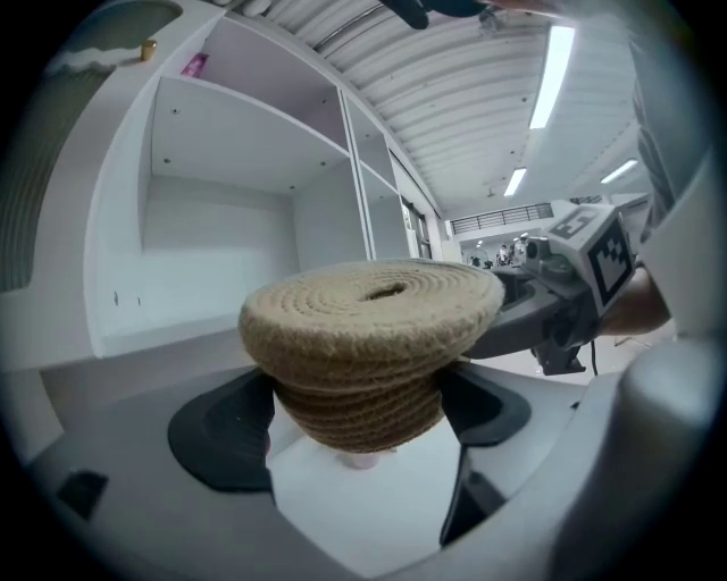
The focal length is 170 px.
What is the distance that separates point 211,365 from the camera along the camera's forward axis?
0.331m

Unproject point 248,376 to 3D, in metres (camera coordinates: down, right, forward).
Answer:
(0.048, -0.061, 0.076)

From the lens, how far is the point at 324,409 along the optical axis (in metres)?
0.074

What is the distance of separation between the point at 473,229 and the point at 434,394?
16.486 ft

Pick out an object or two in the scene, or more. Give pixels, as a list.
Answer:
- rope cover [369, 339]

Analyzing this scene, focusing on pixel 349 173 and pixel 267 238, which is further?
pixel 267 238

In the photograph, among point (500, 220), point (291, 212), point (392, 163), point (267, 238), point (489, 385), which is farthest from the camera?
point (500, 220)

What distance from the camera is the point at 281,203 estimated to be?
0.451 meters

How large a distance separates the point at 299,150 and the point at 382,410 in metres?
0.435

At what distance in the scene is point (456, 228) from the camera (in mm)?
4114

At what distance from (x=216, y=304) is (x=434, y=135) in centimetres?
276.7

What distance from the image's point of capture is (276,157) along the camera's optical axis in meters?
0.291

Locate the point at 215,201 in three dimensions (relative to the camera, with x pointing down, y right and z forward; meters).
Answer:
(-0.203, -0.345, 0.302)

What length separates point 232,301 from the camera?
1.099ft

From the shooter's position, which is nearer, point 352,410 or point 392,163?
point 352,410

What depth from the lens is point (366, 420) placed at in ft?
0.243

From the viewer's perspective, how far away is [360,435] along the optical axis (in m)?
0.077

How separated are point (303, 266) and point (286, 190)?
0.228 metres
